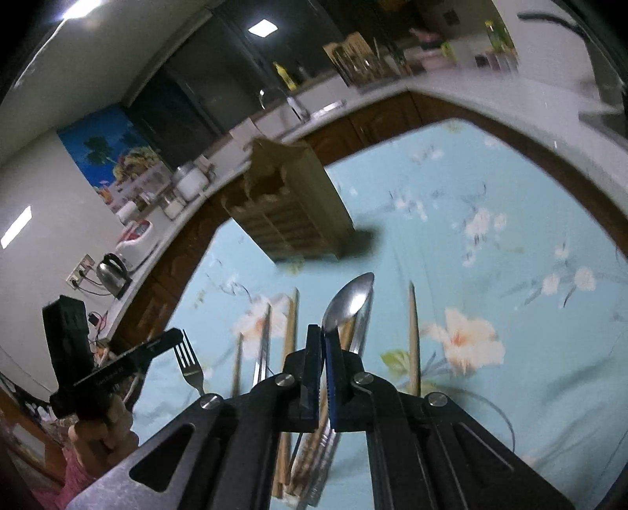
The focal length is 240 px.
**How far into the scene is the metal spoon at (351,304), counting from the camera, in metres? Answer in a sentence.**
I'd estimate 0.119 m.

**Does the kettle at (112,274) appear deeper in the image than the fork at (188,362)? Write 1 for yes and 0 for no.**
1

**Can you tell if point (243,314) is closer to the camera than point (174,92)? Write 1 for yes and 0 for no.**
1

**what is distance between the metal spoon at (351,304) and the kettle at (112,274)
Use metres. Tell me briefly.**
Best guess: 1.379 m.

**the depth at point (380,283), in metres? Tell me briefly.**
Maybe 0.256 m.

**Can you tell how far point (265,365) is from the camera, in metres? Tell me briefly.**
Around 0.261 m.

